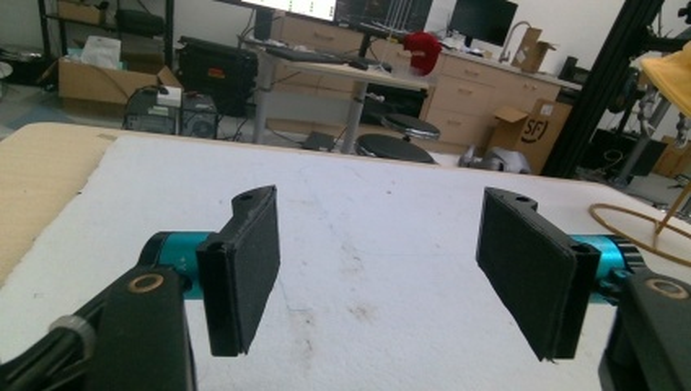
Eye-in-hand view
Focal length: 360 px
point <393, 346> distance to camera: 201 mm
line length point <468, 103> to point <398, 44>: 1375 mm
point <59, 173> depth value: 319 mm
depth offset point <468, 103> relative to point <418, 220>: 2725 mm
depth excess of point <250, 111> over point <124, 215>: 2452 mm
